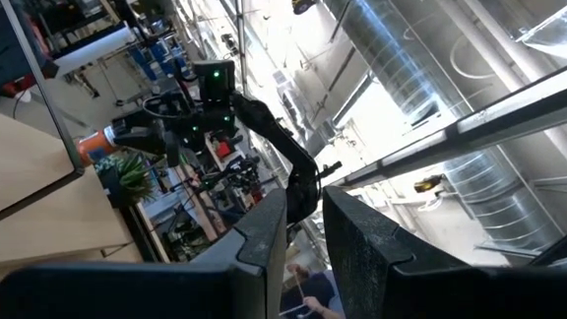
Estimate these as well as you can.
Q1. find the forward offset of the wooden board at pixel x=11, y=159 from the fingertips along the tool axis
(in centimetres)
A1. 25.2 centimetres

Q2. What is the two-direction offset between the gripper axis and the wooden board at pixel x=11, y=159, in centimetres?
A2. Left 32.2 centimetres, down 9.1 centimetres

